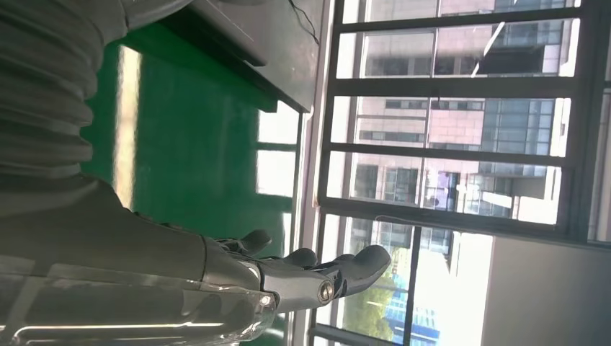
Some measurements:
Checking: how far is the surface at 475,161 from my camera right now?
[A] 246 cm
[B] 456 cm
[A]
